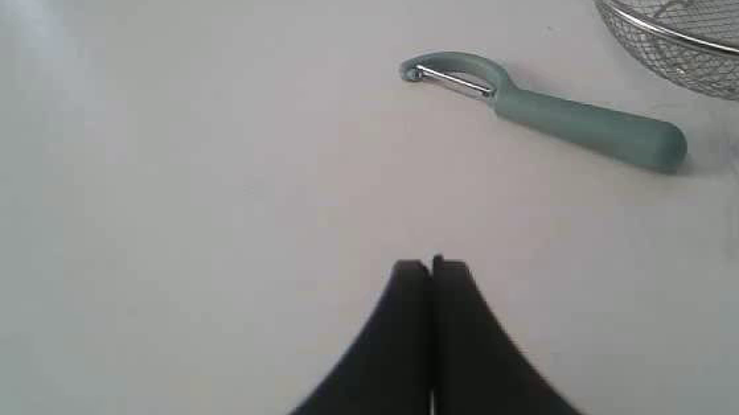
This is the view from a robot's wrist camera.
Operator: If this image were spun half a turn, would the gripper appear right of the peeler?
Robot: yes
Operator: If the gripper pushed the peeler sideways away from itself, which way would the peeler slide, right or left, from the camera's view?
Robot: right
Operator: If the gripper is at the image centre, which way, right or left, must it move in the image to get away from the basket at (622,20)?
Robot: left
